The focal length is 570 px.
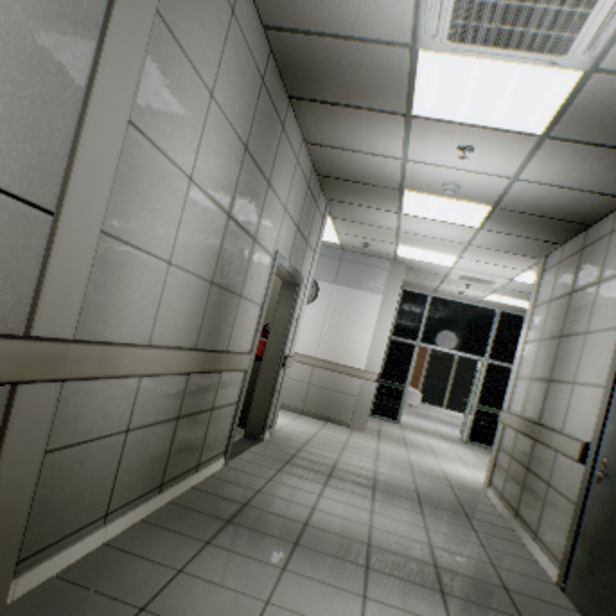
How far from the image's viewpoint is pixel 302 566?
357cm

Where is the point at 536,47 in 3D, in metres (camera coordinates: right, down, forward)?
(1.22, -1.41, 3.30)

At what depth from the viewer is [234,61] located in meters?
3.48

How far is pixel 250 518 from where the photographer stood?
421cm

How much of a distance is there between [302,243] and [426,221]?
180 centimetres

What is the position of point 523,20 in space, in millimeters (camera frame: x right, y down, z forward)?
(1079, -1455, 3095)

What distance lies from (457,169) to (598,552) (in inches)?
134

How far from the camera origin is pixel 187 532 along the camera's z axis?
3.60 metres

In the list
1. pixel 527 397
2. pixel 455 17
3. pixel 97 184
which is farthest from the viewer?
pixel 527 397

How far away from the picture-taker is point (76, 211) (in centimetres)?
215

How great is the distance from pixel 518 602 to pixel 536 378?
3427 mm

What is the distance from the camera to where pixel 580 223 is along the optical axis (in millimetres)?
6369

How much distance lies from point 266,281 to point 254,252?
0.73m

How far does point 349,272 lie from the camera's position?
36.9 feet

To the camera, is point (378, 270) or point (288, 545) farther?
point (378, 270)

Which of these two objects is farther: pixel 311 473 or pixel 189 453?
pixel 311 473

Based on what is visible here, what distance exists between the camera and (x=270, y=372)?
723 cm

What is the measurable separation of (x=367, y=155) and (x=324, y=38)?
2.03 metres

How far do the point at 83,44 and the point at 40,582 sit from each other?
90.4 inches

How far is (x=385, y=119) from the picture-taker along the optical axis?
4.81m

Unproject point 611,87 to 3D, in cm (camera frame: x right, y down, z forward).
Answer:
(178, -130, 364)

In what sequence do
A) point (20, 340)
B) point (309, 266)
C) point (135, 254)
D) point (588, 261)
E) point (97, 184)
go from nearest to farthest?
1. point (20, 340)
2. point (97, 184)
3. point (135, 254)
4. point (588, 261)
5. point (309, 266)

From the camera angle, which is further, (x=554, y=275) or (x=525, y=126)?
(x=554, y=275)
